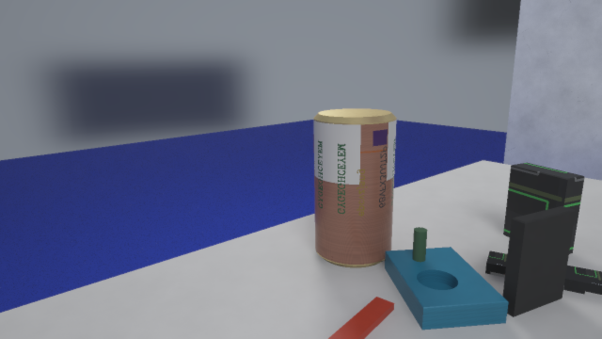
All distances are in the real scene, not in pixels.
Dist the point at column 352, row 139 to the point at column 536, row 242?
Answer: 13.6 cm
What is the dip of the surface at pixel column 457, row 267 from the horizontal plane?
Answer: 0°
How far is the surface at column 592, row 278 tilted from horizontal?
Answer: 0°
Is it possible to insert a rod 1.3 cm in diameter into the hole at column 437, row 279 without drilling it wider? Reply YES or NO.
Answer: YES
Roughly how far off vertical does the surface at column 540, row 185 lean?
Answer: 0°
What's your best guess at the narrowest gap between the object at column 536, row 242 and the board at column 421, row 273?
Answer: 0.5 cm
